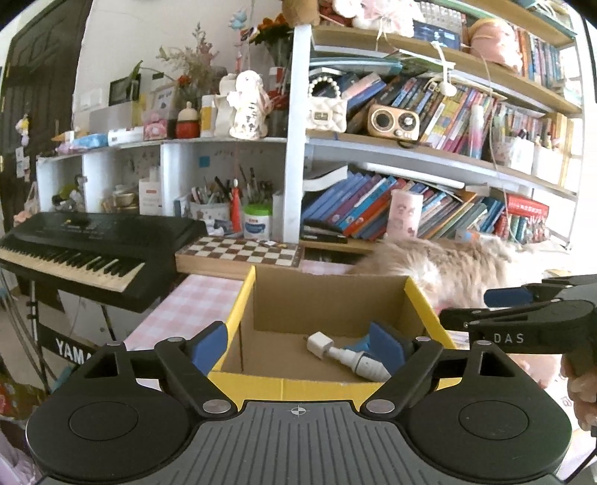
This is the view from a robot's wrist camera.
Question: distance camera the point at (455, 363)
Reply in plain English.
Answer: The point at (455, 363) sits about 8.0cm away.

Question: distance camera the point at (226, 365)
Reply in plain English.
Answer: The point at (226, 365) sits about 24.0cm away.

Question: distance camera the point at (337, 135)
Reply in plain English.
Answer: The point at (337, 135) sits about 60.3cm away.

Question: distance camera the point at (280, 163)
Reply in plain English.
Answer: The point at (280, 163) sits about 90.1cm away.

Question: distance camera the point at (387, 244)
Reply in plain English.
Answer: The point at (387, 244) sits about 57.3cm away.

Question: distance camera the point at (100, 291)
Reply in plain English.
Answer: The point at (100, 291) sits about 47.9cm away.

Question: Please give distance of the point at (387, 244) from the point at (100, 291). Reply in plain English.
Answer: Roughly 62.6cm.

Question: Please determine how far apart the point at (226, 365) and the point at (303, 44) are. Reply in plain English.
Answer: About 67.3cm.

